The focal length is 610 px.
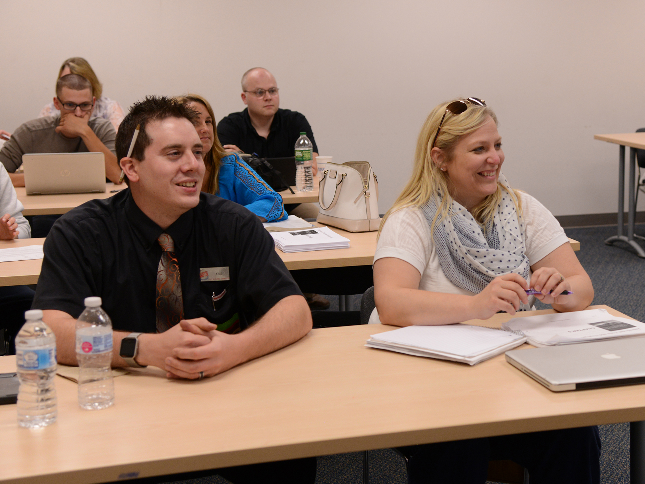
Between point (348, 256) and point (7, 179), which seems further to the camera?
point (7, 179)

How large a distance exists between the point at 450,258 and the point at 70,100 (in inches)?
114

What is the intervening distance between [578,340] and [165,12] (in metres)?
4.61

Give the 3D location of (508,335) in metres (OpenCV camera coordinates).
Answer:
(0.44, 0.22, 1.44)

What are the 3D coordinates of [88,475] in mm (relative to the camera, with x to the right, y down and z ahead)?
(-357, 357, 938)

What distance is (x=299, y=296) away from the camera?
1533mm

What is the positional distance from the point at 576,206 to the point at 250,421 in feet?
18.1

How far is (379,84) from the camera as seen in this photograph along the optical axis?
17.8 feet

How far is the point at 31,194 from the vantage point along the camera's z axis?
3339 mm

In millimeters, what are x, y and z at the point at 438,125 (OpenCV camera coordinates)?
(341, -342, 1805)

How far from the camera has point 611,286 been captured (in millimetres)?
4055

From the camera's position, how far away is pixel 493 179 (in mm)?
1773

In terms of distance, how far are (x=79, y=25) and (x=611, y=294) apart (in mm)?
4464

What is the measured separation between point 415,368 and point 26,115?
4752 millimetres

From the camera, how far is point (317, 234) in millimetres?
2471

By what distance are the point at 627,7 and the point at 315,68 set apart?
2905 mm

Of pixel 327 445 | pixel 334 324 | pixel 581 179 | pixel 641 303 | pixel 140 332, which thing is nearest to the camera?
pixel 327 445

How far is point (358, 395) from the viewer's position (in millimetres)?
1173

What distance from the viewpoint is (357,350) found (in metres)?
1.41

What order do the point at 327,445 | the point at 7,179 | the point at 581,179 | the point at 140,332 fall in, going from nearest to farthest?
the point at 327,445
the point at 140,332
the point at 7,179
the point at 581,179

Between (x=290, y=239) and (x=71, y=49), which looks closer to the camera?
(x=290, y=239)

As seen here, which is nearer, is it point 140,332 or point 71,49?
point 140,332

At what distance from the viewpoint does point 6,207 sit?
2.63m
